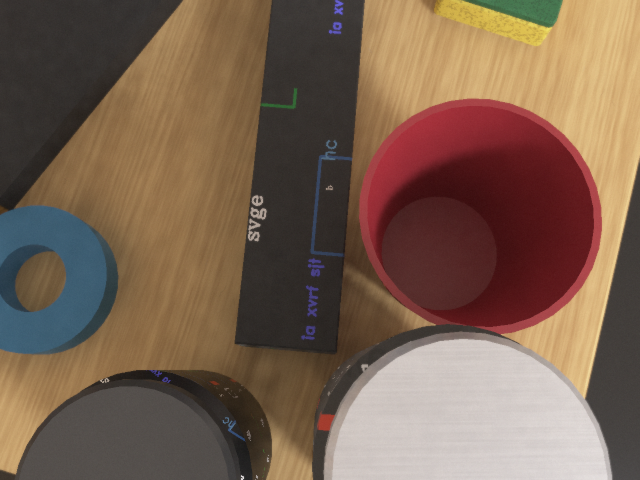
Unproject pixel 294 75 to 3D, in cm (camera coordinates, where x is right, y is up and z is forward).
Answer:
(-1.2, 7.7, 31.5)

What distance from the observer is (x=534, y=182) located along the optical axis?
11.20 inches

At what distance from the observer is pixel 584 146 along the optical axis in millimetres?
350

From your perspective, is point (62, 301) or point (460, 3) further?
point (460, 3)

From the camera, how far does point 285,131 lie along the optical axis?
0.31 m

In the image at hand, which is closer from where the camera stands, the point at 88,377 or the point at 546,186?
the point at 546,186

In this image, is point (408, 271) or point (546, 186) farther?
point (408, 271)

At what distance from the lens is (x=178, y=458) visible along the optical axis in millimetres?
199

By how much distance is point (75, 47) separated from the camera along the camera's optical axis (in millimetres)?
340

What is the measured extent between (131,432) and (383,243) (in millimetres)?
170

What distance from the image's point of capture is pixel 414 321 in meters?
0.33

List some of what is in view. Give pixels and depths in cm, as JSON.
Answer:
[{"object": "cup", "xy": [480, 216], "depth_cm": 33.8}]

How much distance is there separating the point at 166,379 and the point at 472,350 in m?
0.10

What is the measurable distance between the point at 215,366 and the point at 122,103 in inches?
5.71

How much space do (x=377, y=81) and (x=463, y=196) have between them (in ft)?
0.25

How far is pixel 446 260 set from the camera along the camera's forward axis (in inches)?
13.14

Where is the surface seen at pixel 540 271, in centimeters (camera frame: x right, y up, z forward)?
(9.2, -1.3, 28.1)

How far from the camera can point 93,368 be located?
32.7 cm
